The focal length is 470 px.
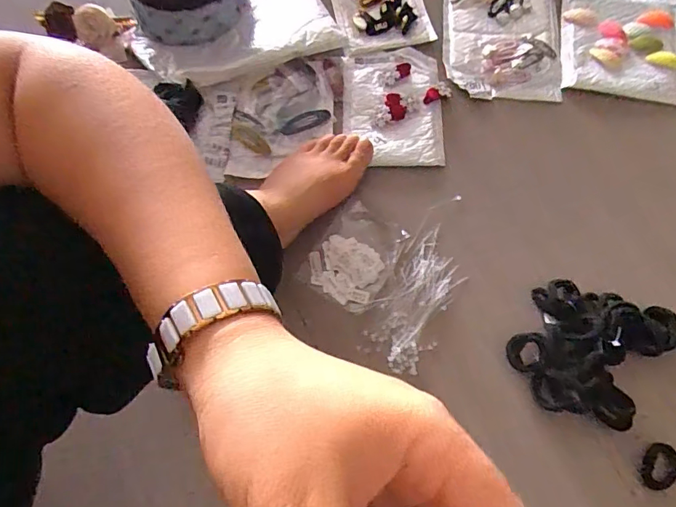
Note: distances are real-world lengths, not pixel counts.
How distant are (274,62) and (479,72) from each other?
26.9cm

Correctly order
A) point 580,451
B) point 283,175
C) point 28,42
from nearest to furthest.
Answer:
point 28,42 → point 580,451 → point 283,175

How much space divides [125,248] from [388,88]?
0.500m

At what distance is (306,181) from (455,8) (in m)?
0.364

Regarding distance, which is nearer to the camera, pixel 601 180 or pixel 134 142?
pixel 134 142

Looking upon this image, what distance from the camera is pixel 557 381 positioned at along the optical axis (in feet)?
1.548

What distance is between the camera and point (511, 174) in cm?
57.9

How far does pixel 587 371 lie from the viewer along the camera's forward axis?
0.467 metres

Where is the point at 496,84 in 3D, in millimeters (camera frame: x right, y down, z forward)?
(208, -222, 624)

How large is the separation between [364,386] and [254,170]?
46.9cm

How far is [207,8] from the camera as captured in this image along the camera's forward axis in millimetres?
620

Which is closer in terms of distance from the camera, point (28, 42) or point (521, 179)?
point (28, 42)

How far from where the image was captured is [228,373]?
151 mm

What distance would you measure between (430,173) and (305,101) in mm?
180

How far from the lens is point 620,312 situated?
0.480 meters

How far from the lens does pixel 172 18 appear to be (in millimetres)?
603

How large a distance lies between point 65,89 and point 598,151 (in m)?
0.586

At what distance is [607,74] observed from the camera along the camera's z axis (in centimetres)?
62.0

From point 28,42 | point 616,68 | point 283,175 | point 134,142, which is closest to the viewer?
point 134,142

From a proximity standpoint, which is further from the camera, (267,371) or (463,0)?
(463,0)

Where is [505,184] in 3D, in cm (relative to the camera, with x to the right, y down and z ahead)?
(20.3, -8.4, 57.5)

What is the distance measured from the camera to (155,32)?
631 mm

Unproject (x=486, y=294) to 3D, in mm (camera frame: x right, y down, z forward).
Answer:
(162, 45, 520)
